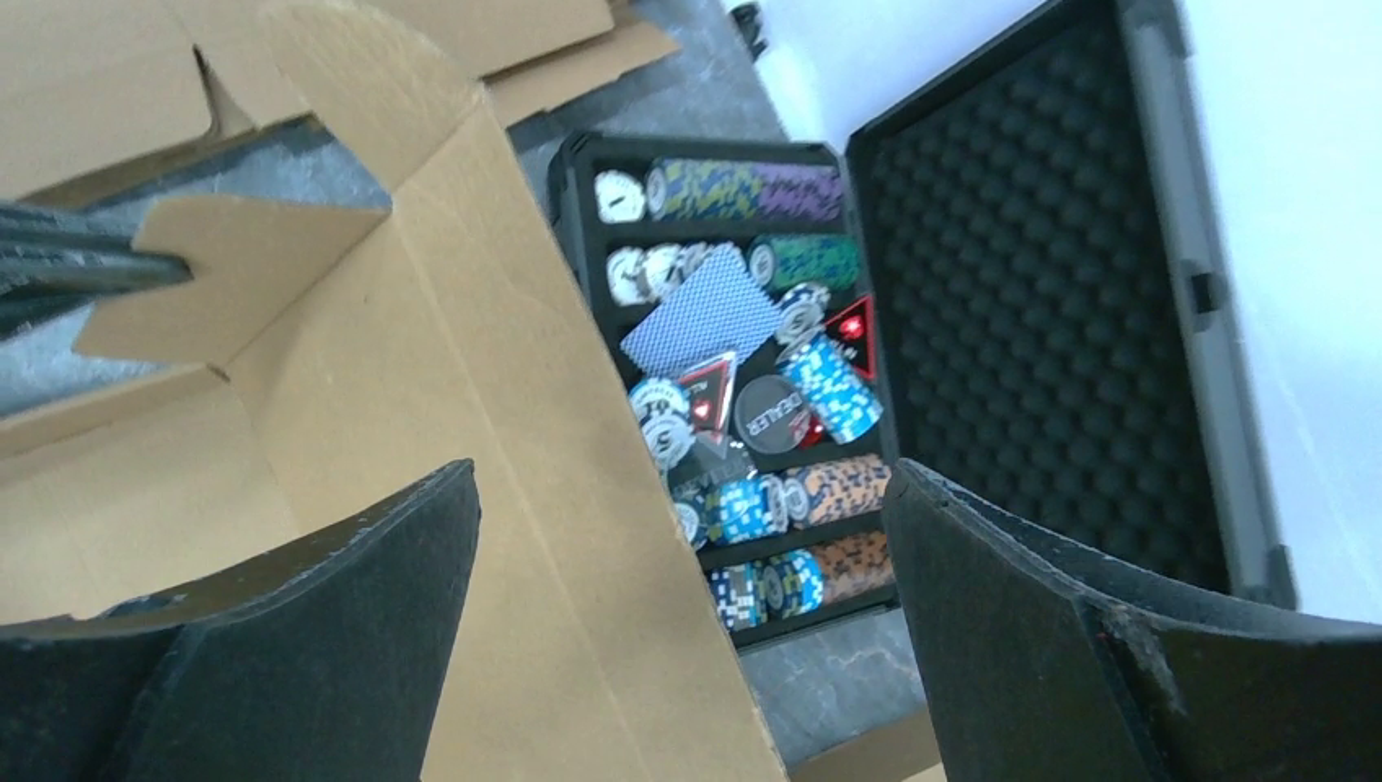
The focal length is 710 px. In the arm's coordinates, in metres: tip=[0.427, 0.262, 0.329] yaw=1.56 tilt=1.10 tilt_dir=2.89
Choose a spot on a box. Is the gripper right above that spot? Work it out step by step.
Box: pixel (377, 341)
Where the gripper would land: (621, 478)
Offset right in the image ≈ -0.060 m
Offset up in the image ≈ 0.048 m
Image right, in the arm's axes = (cos(yaw), sin(yaw)) = (cos(1.56), sin(1.56)) = (0.011, 1.000)
Image up, in the arm's axes = (-sin(yaw), cos(yaw)) = (-1.000, 0.011)
Move = offset right · image right + offset up · image up = -0.060 · (0.011, 1.000) + 0.048 · (-1.000, 0.011) = (-0.049, -0.059) m
Target = tip + move = (0.427, 0.262) + (-0.049, -0.059) = (0.378, 0.203) m
Distance to move = √((-0.049)² + (-0.059)²) = 0.077 m
Lined up (within 0.02 m)? 0.077 ≥ 0.02, so no
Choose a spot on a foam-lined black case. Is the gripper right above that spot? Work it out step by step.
Foam-lined black case: pixel (1058, 326)
Where the gripper would land: (621, 478)
Offset right in the image ≈ 0.290 m
Offset up in the image ≈ 0.092 m
Image right, in the arm's axes = (cos(yaw), sin(yaw)) = (cos(1.56), sin(1.56)) = (0.011, 1.000)
Image up, in the arm's axes = (-sin(yaw), cos(yaw)) = (-1.000, 0.011)
Move = offset right · image right + offset up · image up = 0.290 · (0.011, 1.000) + 0.092 · (-1.000, 0.011) = (-0.089, 0.291) m
Target = tip + move = (0.427, 0.262) + (-0.089, 0.291) = (0.338, 0.553) m
Distance to move = √((-0.089)² + 0.291²) = 0.304 m
Lined up (within 0.02 m)? 0.304 ≥ 0.02, so no
